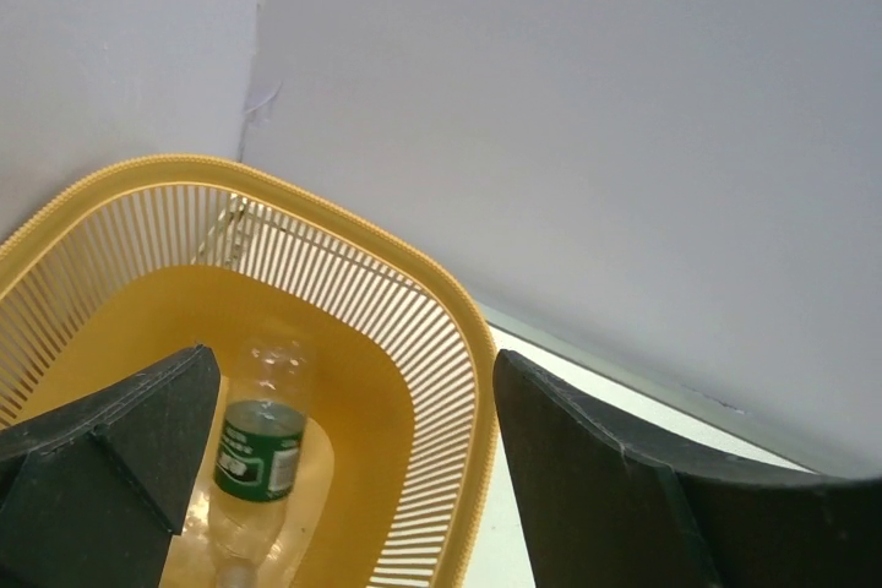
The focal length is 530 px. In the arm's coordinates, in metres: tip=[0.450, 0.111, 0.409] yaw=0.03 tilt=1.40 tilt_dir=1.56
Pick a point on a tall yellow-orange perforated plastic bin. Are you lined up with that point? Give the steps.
Tall yellow-orange perforated plastic bin: at (184, 248)
Spot straight below the gripper: (258, 506)
Offset right in the image ≈ -0.076 m
Offset up in the image ≈ 0.138 m
Image right, in the arm's axes = (cos(yaw), sin(yaw)) = (cos(0.03), sin(0.03)) = (1.000, 0.030)
Image up, in the arm's axes = (-sin(yaw), cos(yaw)) = (-0.030, 1.000)
Move = offset right × image right + offset up × image up = -0.076 × (1.000, 0.030) + 0.138 × (-0.030, 1.000) = (-0.080, 0.136) m
New position = tip + move = (0.450, 0.111) + (-0.080, 0.136) = (0.370, 0.247) m
Distance to move = √((-0.080)² + 0.136²) = 0.158 m
Lined up (within 0.02 m)? 0.158 ≥ 0.02, so no
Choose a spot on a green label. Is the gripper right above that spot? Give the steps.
Green label: at (256, 464)
Spot straight below the gripper: (258, 506)
Offset right in the image ≈ -0.007 m
Offset up in the image ≈ 0.025 m
Image right, in the arm's axes = (cos(yaw), sin(yaw)) = (cos(0.03), sin(0.03)) = (1.000, 0.030)
Image up, in the arm's axes = (-sin(yaw), cos(yaw)) = (-0.030, 1.000)
Move = offset right × image right + offset up × image up = -0.007 × (1.000, 0.030) + 0.025 × (-0.030, 1.000) = (-0.008, 0.025) m
New position = tip + move = (0.450, 0.111) + (-0.008, 0.025) = (0.442, 0.136) m
Distance to move = √((-0.008)² + 0.025²) = 0.026 m
Lined up (within 0.02 m)? 0.026 ≥ 0.02, so no
